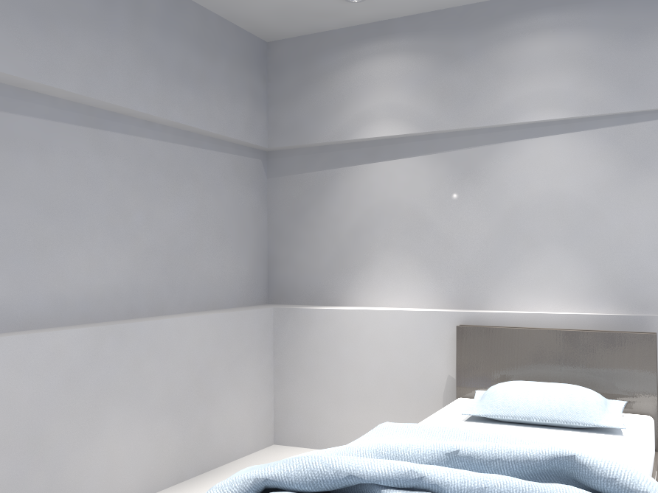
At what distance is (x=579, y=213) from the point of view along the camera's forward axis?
12.2 feet

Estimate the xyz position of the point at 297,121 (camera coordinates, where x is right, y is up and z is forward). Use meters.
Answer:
(-0.21, 0.86, 4.46)

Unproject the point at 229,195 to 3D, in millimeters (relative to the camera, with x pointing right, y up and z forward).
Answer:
(-659, 336, 4300)

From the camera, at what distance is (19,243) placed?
9.57 feet

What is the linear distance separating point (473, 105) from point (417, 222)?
793 millimetres

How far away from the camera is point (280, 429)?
14.1 ft

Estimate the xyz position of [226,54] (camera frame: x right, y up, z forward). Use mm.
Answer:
(-650, 1225, 4141)

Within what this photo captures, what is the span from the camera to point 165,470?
3.47 m

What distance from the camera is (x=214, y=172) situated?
416 cm

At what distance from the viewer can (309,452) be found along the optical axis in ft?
8.11

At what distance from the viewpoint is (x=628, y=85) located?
356 cm

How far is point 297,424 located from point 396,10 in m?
2.69

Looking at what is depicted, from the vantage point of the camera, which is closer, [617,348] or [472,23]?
[617,348]

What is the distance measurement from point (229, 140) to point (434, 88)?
1.35 metres

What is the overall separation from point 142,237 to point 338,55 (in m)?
1.80

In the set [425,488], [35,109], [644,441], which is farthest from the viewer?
[35,109]

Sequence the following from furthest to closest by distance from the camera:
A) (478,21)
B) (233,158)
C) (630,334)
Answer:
(233,158), (478,21), (630,334)

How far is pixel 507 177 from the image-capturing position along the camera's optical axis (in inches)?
153

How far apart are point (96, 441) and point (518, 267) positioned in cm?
248

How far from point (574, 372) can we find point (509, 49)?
73.7 inches

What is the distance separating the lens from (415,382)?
3.97 metres

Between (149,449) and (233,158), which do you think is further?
(233,158)

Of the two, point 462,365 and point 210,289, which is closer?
point 462,365
